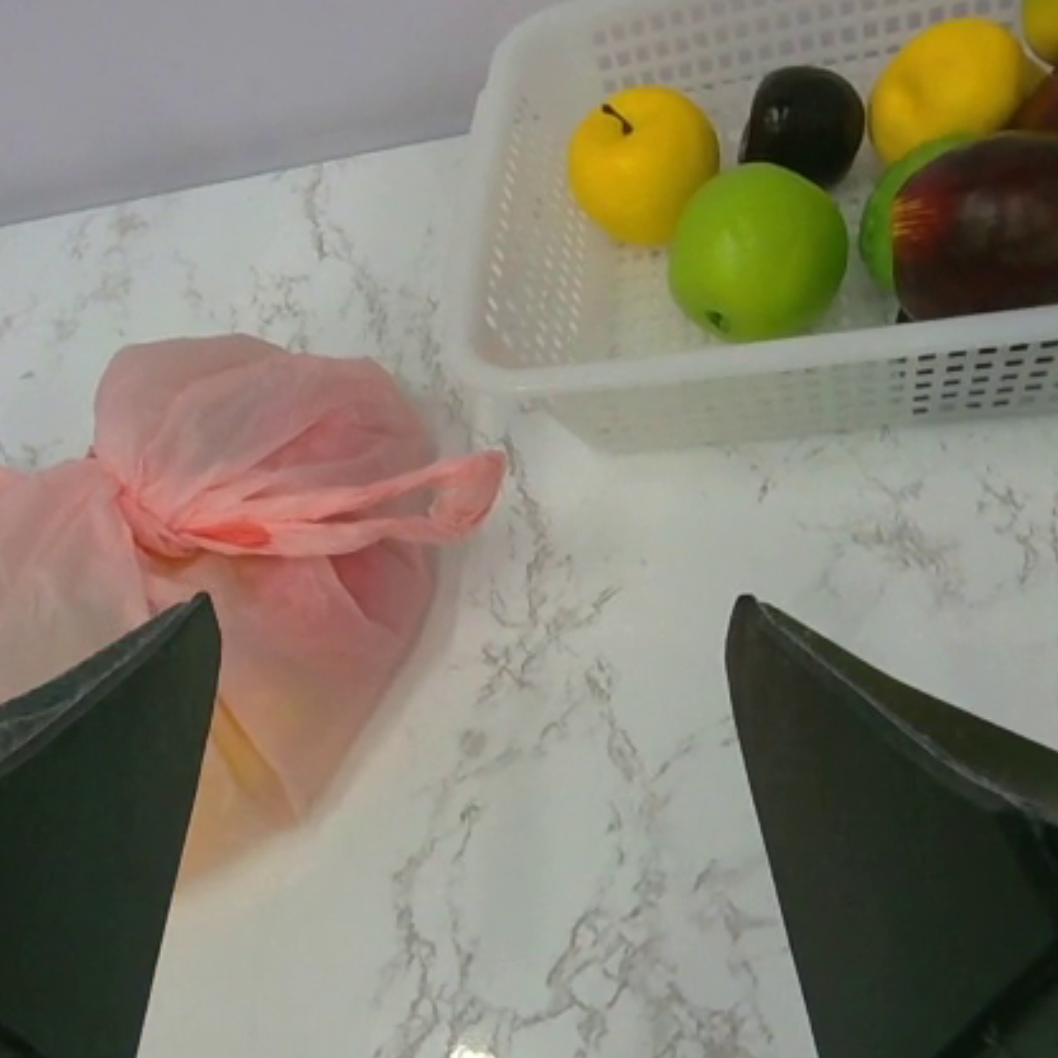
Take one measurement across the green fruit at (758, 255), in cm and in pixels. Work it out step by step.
Real size ≈ 7.8 cm
Edge pixels: (680, 216), (835, 294)
Size in the image = √((835 - 680)² + (294 - 216)²) = 174 px
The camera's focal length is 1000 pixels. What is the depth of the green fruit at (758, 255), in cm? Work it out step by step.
Distance from the camera = focal length × real size / size in the image = 1000 × 7.8 / 174 = 44.8 cm
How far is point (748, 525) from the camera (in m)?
0.447
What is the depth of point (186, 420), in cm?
41.9
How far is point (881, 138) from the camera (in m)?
0.486
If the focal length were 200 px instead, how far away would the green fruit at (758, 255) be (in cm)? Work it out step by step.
Distance from the camera = focal length × real size / size in the image = 200 × 7.8 / 174 = 9.0 cm
